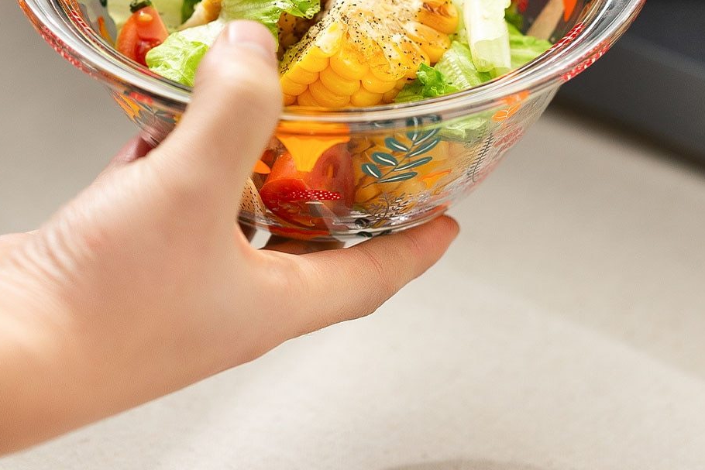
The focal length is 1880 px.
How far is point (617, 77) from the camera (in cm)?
58.3
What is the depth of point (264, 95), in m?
0.399
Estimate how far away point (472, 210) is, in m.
0.581
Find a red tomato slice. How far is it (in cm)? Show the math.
Pixel: (309, 186)
Edge pixels: (263, 203), (353, 171)
Size in the image = √((353 - 263)² + (203 - 171)²) = 96 px
True size ≈ 2.2 cm
Depth = focal length × true size / size in the image = 1880 × 2.2 / 96 = 43.1 cm
